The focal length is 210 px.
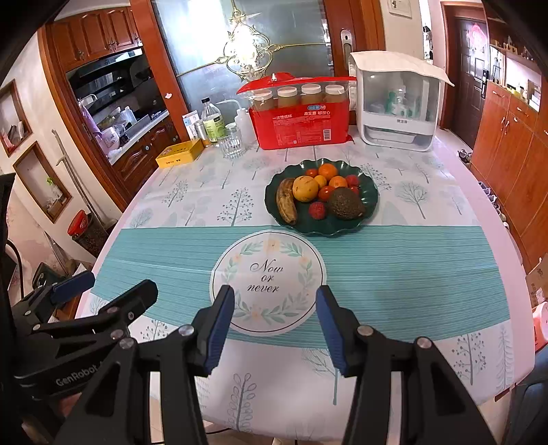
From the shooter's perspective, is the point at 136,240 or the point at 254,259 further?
the point at 136,240

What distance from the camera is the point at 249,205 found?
472 millimetres

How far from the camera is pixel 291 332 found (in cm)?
28.3

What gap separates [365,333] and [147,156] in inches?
74.84

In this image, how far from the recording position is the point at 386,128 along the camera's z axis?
0.476 meters

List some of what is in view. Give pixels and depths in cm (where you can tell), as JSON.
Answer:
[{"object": "glass", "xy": [232, 142]}, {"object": "yellow tin", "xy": [180, 153], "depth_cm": 66.8}, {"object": "yellow fruit", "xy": [305, 188], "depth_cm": 40.0}, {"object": "brown banana", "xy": [286, 205], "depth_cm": 39.4}, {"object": "dark green scalloped plate", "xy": [372, 192], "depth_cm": 39.6}, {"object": "white appliance", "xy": [397, 103], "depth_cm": 42.5}]

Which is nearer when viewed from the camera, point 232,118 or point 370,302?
point 370,302

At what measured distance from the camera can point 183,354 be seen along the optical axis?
60 mm

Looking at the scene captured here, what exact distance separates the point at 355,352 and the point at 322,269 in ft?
0.920

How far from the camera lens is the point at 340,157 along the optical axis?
534 millimetres

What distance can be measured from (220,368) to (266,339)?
0.087m

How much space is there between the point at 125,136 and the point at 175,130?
0.650 metres

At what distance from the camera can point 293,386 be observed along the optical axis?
231 mm

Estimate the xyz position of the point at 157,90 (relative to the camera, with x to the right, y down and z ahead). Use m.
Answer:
(-1.208, -1.494, 1.520)

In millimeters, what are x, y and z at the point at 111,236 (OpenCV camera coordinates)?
(-523, 3, 521)

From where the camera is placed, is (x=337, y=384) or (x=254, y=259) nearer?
(x=337, y=384)

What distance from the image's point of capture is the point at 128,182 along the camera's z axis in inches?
49.68

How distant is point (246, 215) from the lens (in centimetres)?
45.4
